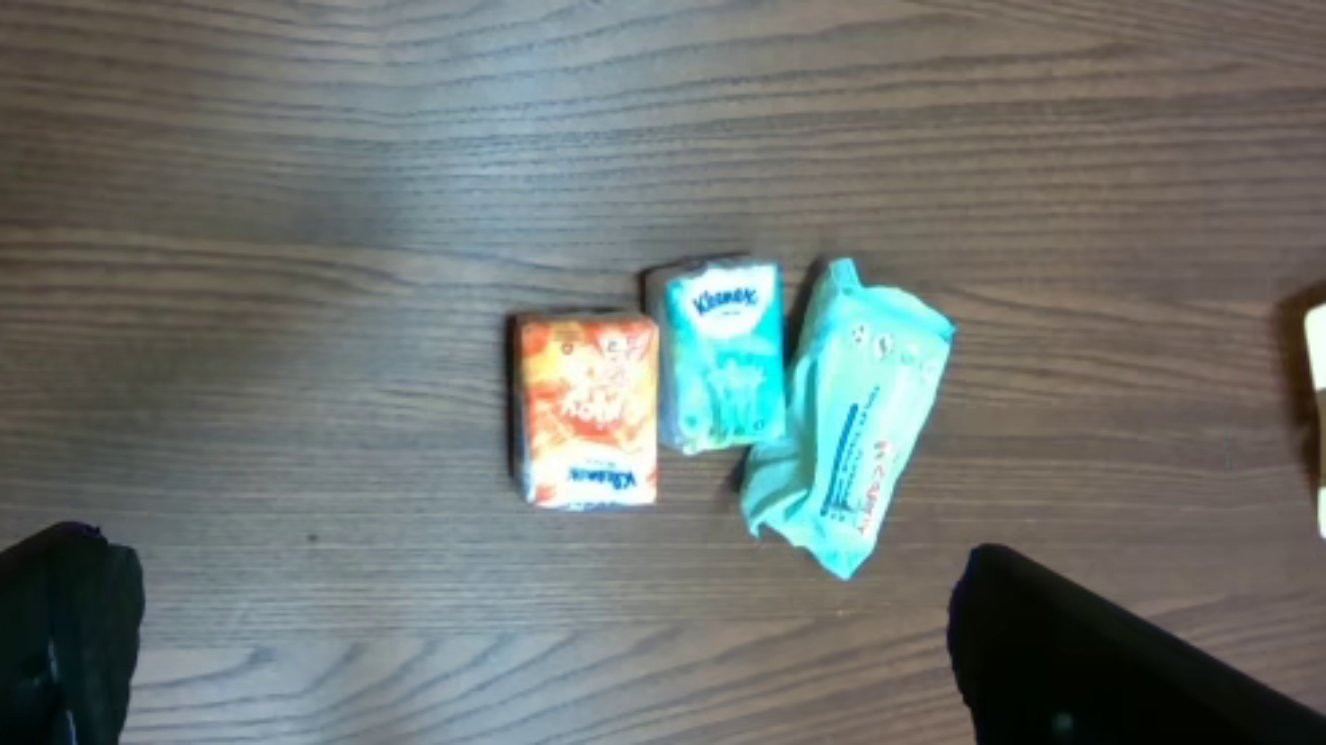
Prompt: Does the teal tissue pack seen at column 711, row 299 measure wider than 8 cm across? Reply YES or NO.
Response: NO.

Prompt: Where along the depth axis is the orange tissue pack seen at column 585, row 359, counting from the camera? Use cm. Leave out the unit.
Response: 32.8

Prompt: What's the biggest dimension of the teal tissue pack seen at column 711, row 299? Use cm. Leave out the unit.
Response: 7.4

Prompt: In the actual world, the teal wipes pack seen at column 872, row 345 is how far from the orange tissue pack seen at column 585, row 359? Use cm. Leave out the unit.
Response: 13.0

